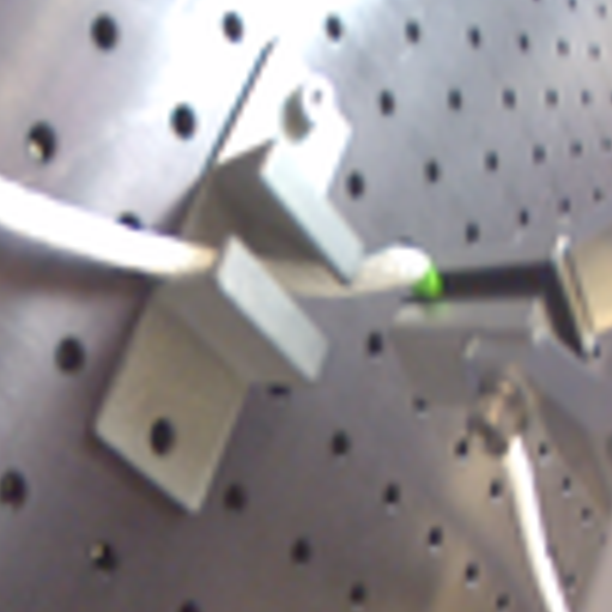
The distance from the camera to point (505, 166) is 0.226 m.
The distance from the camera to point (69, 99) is 0.127 m.
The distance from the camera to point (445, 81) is 0.205 m.
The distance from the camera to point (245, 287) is 0.122 m.
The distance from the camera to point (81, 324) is 0.129 m.
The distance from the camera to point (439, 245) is 0.201 m.
